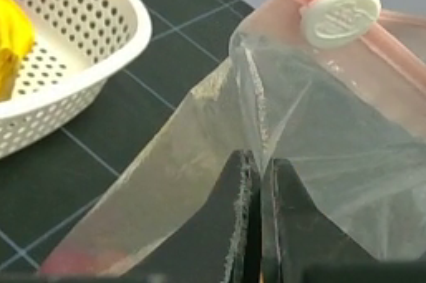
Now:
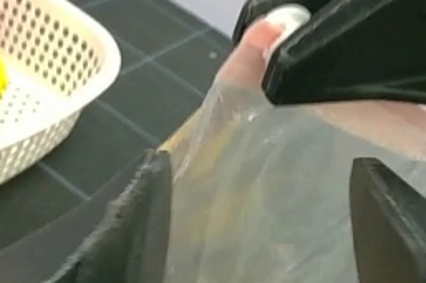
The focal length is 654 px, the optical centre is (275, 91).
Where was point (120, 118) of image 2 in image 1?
[143, 86]
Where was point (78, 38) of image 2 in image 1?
[108, 3]
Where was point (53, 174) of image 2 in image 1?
[76, 141]
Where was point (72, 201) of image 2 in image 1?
[95, 170]
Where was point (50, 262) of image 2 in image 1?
on the gripper
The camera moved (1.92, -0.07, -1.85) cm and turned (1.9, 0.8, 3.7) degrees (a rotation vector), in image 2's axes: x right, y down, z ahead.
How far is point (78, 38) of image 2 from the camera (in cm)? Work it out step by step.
In image 1: (108, 3)
Lens distortion: small
With the camera's turn undone = (108, 3) rotated by (-1.9, -0.8, -3.7) degrees = (94, 36)
Shift in x = 94 - 78 = 16 px
Pixels from centre = 94 - 275 = -181 px
Depth = (focal length * move right - pixels from centre * move ahead) / shift = (654 * 1.92 - (-181) * (-1.85)) / 16 = (1255.68 - 334.85) / 16 = 920.83 / 16 = 57.6 cm
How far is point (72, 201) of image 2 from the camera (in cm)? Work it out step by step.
In image 1: (95, 170)
Lens distortion: small
With the camera's turn undone = (95, 170) rotated by (-1.9, -0.8, -3.7) degrees = (90, 204)
Shift in x = 90 - 72 = 18 px
Pixels from centre = 90 - 275 = -185 px
Depth = (focal length * move right - pixels from centre * move ahead) / shift = (654 * 1.92 - (-185) * (-1.85)) / 18 = (1255.68 - 342.25) / 18 = 913.43 / 18 = 50.7 cm
